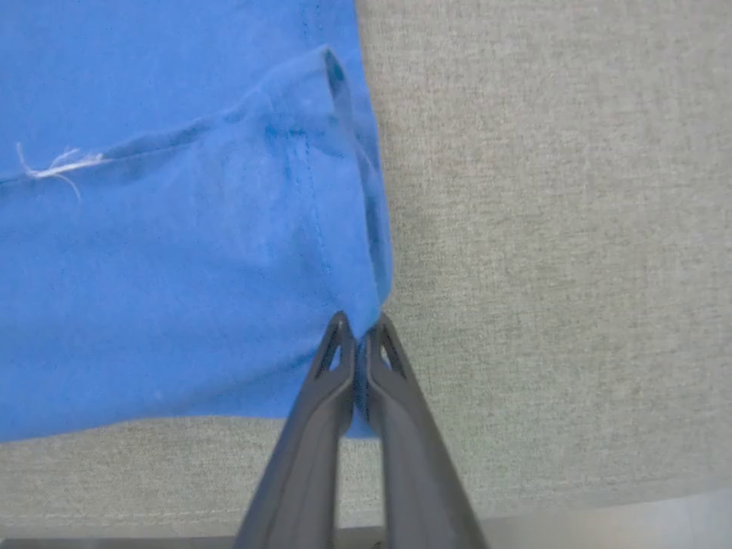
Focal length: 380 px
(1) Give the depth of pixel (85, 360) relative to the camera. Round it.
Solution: It's roughly 13 cm from the lens.
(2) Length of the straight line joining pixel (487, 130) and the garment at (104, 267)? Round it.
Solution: About 14 cm, straight-line.
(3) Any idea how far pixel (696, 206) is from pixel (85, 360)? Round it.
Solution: 23 cm
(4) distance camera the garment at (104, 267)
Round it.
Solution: About 13 cm from the camera.
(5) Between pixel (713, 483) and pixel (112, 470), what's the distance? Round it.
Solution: Estimated: 22 cm.
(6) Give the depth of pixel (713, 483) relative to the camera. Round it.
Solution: It's about 14 cm away.
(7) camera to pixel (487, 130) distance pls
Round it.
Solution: Roughly 13 cm from the viewpoint.
